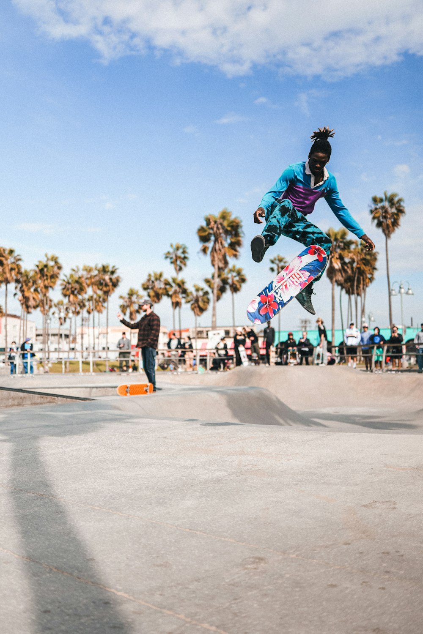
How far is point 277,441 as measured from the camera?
13.6 ft

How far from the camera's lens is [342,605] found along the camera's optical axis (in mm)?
1758

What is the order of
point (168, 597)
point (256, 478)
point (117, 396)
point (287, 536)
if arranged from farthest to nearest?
1. point (117, 396)
2. point (256, 478)
3. point (287, 536)
4. point (168, 597)

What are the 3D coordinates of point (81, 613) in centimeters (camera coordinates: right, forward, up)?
(-43, 175, -98)

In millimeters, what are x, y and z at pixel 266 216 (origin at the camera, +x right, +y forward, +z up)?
(613, 5871, 1121)

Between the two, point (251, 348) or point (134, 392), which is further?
point (251, 348)

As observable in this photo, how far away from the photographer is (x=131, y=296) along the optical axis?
6631cm

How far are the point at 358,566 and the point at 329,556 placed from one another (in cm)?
13

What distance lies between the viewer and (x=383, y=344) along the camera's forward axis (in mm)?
15891

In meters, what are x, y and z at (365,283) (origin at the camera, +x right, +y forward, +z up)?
(14.93, 51.19, 3.26)

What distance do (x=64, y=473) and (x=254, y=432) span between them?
5.69 feet

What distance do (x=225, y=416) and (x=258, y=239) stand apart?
378 cm

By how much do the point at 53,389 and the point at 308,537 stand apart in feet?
34.2

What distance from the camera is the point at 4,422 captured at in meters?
5.66

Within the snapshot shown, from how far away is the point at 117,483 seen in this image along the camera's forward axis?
317 cm

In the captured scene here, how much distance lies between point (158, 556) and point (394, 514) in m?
1.13

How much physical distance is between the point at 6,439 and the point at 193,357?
1441 cm

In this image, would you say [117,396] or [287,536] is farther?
[117,396]

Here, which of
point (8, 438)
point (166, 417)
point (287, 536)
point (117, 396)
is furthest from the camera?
point (117, 396)

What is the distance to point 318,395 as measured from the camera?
1431 cm

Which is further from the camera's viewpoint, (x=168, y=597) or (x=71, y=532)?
(x=71, y=532)

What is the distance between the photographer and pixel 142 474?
11.0ft

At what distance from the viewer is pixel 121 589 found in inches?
75.0
